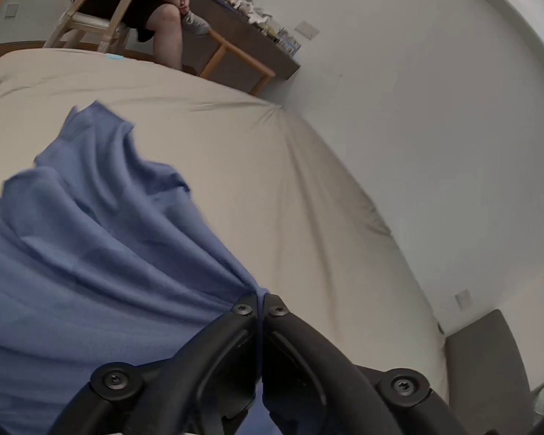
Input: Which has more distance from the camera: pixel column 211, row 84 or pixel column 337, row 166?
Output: Looking at pixel column 337, row 166 and pixel column 211, row 84, the one further back is pixel column 337, row 166.
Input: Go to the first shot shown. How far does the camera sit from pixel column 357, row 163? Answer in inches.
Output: From where the picture was taken, pixel column 357, row 163 is about 47.2 inches away.
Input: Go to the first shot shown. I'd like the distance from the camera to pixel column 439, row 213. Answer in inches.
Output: Pixel column 439, row 213 is at a depth of 40.2 inches.
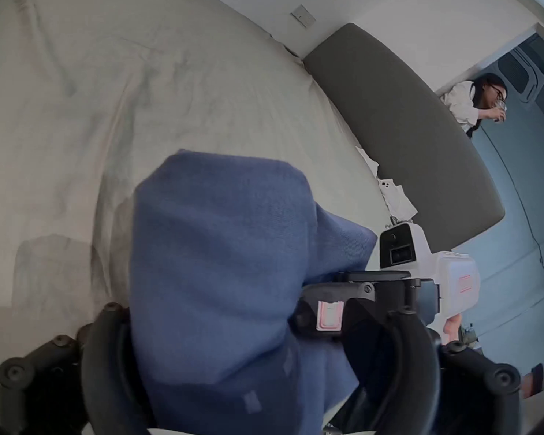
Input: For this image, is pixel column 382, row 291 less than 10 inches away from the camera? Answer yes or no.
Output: yes
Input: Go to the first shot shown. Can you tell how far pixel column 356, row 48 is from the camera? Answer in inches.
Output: Relative to the camera, pixel column 356, row 48 sits at a depth of 38.1 inches.
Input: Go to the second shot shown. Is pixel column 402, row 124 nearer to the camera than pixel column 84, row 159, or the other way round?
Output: Between pixel column 84, row 159 and pixel column 402, row 124, the one more in the foreground is pixel column 84, row 159.
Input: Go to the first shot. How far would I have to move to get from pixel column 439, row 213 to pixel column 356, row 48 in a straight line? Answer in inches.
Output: From pixel column 439, row 213 to pixel column 356, row 48 it is 45.9 inches.
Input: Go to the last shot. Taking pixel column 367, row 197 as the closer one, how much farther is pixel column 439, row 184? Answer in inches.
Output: How much farther pixel column 439, row 184 is than pixel column 367, row 197 from the camera: 7.4 inches.
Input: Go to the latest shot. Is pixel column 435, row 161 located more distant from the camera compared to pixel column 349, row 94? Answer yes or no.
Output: no
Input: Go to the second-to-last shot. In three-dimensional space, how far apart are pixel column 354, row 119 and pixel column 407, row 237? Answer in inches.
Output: The distance separating pixel column 354, row 119 and pixel column 407, row 237 is roughly 32.2 inches.
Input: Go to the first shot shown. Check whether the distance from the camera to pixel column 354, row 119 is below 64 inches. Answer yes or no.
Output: yes
